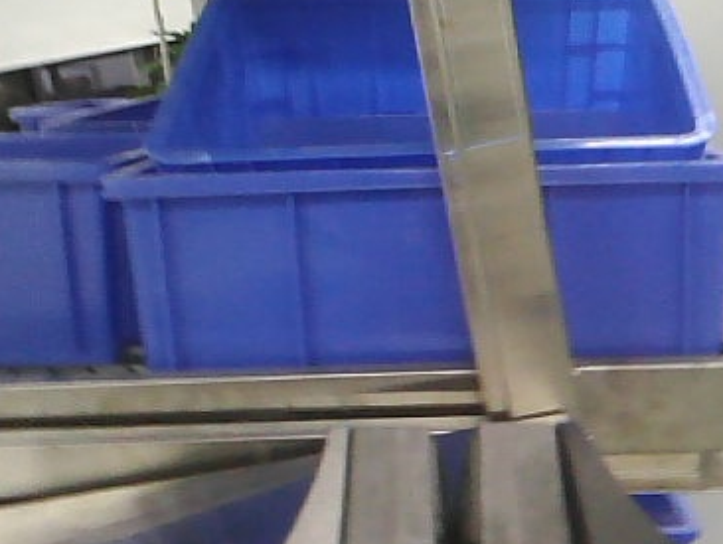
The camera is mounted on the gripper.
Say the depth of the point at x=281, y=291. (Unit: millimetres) 727 millimetres
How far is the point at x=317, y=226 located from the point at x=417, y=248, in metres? 0.077 metres
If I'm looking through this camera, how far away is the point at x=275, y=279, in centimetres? 72.7 centimetres
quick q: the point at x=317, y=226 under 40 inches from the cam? yes
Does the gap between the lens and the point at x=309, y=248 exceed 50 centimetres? yes
